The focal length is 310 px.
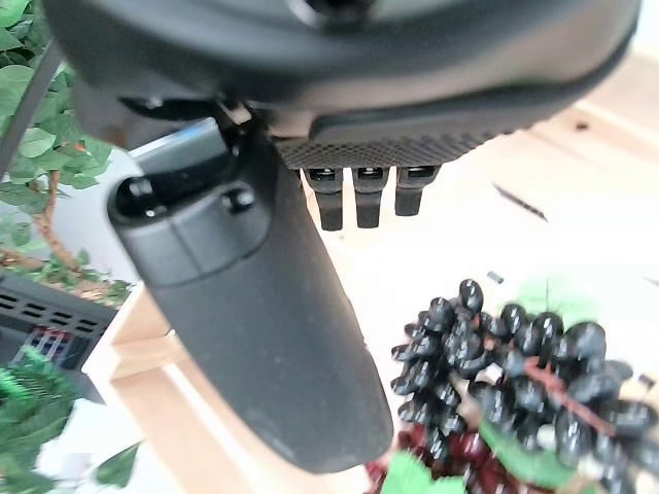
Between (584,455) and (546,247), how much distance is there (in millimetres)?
136

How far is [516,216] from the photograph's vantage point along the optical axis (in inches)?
9.41

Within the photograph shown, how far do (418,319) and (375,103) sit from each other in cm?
23.3

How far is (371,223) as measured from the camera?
0.17 metres

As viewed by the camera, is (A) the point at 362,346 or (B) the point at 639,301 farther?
(B) the point at 639,301

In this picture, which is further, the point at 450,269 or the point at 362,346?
the point at 450,269

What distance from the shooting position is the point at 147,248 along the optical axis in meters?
0.05

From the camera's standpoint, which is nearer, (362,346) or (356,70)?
(356,70)

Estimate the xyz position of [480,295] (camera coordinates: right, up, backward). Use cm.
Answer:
(12.2, -2.8, -24.3)

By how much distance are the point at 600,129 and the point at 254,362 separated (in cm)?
21.4

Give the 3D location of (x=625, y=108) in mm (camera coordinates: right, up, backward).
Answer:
(145, 73, -145)

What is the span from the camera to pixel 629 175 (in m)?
0.18

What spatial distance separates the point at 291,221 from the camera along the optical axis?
0.06m

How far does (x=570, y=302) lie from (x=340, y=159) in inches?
9.27

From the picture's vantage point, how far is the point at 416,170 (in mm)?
119

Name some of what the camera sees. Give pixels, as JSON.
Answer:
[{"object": "black grapes", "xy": [515, 372]}]

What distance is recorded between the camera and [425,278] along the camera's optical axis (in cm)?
26.7

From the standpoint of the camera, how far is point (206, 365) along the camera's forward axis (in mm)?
66
